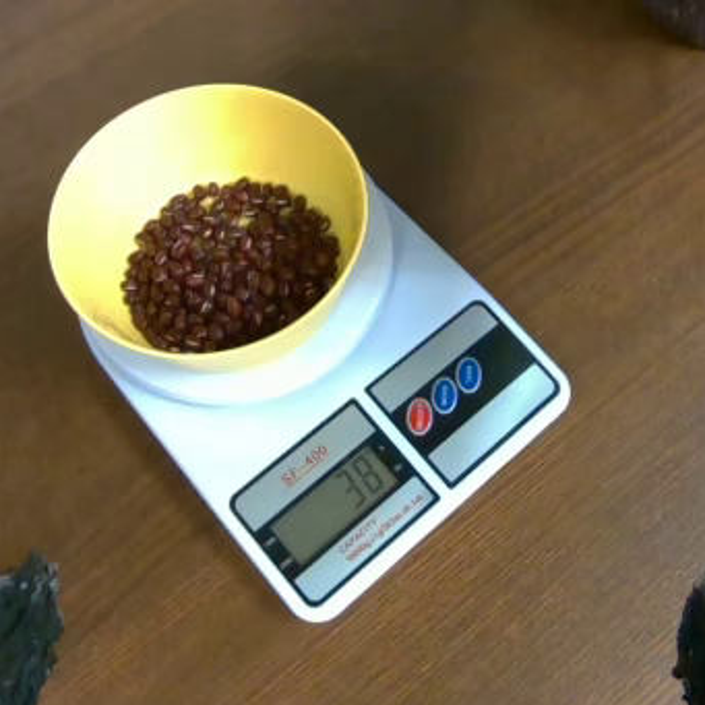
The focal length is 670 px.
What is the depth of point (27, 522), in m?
0.293
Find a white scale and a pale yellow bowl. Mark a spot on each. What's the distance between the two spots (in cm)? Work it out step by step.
White scale: pixel (333, 445), depth ≈ 28.2 cm
Pale yellow bowl: pixel (209, 133), depth ≈ 28.7 cm
Offset across the image ≈ 14.3 cm
Depth offset = 28.7 - 28.2 = 0.5 cm
Total distance = √(offset across the image² + depth offset²) = √(14.3² + 0.5²) = 14.3 cm
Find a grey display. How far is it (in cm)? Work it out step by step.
Location: (307, 528)
Edges: (285, 545), (381, 464)
Size in the image = √((381 - 285)² + (545 - 464)²) = 126 px
Actual size ≈ 5.1 cm
Depth = focal length × actual size / size in the image = 670 × 5.1 / 126 = 27.1 cm
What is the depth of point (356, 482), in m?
0.278
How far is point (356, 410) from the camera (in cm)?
28.7
